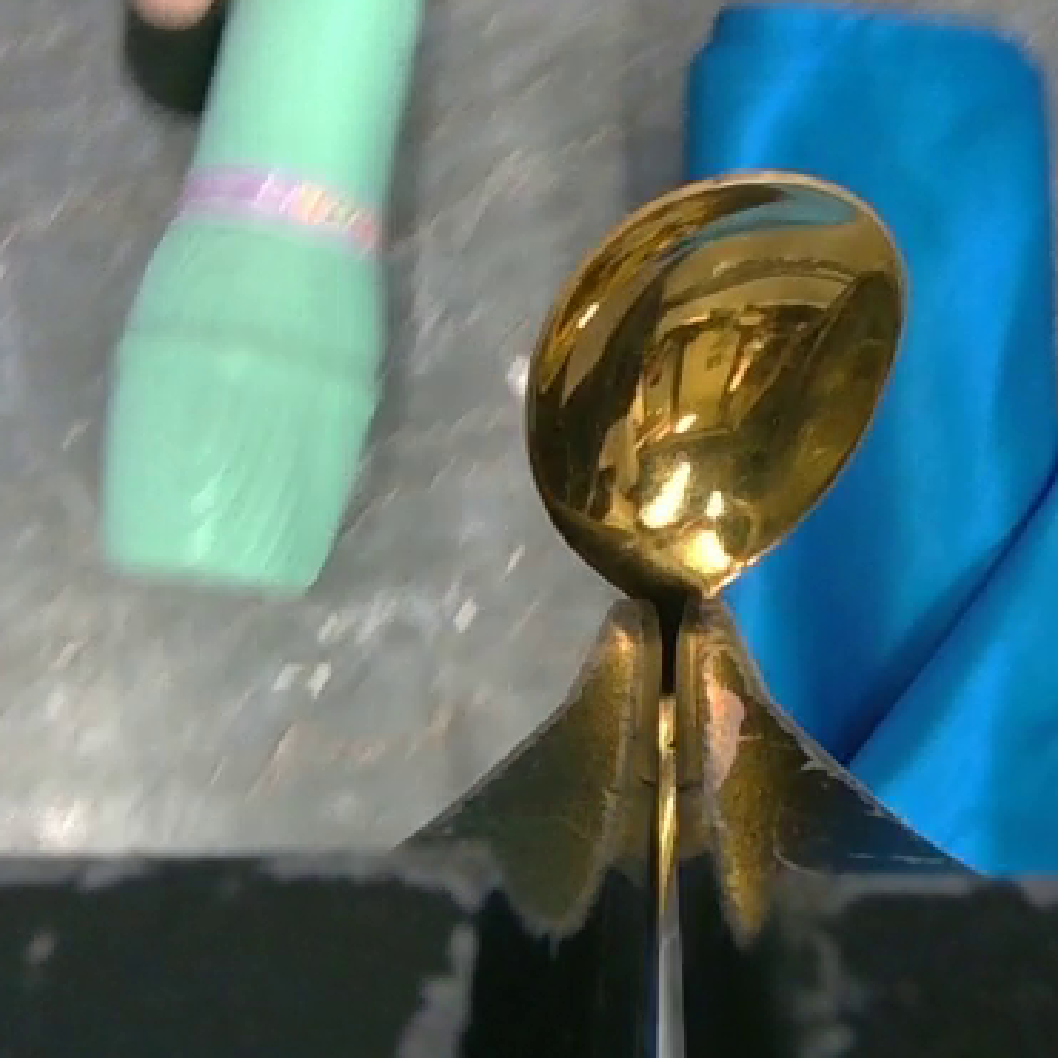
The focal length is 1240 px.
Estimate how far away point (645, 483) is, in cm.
13.2
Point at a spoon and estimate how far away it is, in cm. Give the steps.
Location: (717, 377)
Edges: (569, 540), (858, 198)
Size in pixels = √((858 − 569)² + (540 − 198)²) = 448 px
Real size ≈ 4.7 cm
Depth = focal length × real size ÷ size in pixels = 1240 × 4.7 ÷ 448 = 13.0 cm
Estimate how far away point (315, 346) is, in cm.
20.8
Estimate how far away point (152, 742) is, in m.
0.237
